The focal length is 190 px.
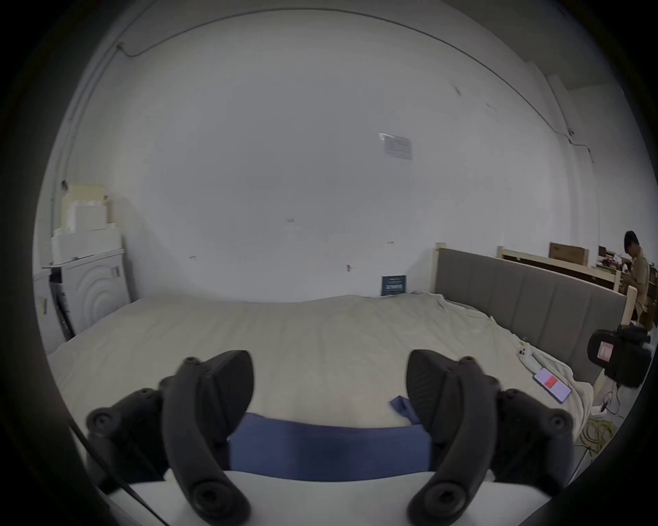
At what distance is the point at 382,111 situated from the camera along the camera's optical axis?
3.299ft

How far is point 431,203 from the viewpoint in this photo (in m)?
1.167

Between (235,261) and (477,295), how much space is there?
132.5cm

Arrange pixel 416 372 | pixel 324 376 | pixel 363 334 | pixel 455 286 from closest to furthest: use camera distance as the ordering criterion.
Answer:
pixel 416 372
pixel 324 376
pixel 363 334
pixel 455 286

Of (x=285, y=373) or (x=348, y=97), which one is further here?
(x=348, y=97)

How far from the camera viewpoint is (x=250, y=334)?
693 millimetres

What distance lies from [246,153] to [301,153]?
12.89 inches

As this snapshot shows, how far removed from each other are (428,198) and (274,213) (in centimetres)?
99.4

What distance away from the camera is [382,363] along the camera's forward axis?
1.762 feet

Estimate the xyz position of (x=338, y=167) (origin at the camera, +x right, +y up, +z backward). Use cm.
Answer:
(4.9, 55.9, -105.0)

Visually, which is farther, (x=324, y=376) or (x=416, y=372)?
(x=324, y=376)

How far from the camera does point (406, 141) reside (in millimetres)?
1067

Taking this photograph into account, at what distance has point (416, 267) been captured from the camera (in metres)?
1.226

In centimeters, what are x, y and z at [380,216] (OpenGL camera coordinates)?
(30.7, 28.8, -113.6)

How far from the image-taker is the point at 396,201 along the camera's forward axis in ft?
3.716

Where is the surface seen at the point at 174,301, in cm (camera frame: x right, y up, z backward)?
(-94.8, -23.3, -93.2)

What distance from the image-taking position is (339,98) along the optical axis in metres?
0.956

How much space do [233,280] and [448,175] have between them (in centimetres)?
162.2

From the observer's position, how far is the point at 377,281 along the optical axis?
1204 millimetres

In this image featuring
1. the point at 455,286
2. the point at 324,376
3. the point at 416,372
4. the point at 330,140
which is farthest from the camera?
the point at 330,140

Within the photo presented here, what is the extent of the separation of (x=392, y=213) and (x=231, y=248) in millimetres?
995

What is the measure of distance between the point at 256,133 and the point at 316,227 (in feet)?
2.285

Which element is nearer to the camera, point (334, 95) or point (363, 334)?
point (363, 334)
